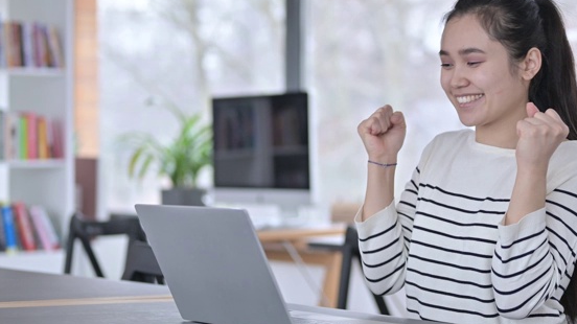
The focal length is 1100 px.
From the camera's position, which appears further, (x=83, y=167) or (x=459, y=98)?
(x=83, y=167)

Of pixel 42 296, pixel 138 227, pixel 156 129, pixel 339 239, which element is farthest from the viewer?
pixel 156 129

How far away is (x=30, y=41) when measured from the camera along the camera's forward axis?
4734mm

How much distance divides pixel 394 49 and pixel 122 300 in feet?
9.61

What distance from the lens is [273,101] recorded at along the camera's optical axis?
4.50m

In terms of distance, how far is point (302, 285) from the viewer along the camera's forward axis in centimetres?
460

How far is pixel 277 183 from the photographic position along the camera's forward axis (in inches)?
176

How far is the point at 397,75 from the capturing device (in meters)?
4.59

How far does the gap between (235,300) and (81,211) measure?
12.7 ft

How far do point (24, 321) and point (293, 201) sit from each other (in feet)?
9.31

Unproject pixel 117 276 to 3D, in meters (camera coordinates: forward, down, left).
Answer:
(4.99, 0.52, 0.78)

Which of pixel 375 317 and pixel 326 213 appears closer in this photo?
pixel 375 317

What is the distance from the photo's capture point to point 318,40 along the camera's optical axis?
196 inches

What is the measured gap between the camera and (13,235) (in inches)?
183

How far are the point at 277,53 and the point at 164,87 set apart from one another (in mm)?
777

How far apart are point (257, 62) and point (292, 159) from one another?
993mm

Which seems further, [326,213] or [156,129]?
[156,129]

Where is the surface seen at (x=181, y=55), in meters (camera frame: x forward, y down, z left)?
(5.60, -0.54, 0.55)

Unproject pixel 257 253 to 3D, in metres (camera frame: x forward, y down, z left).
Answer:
(1.38, 0.12, 0.04)

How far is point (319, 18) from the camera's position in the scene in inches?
195

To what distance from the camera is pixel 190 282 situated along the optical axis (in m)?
1.54

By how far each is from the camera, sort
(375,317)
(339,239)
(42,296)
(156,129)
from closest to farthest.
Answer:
(375,317) < (42,296) < (339,239) < (156,129)

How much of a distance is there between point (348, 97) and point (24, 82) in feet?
4.75
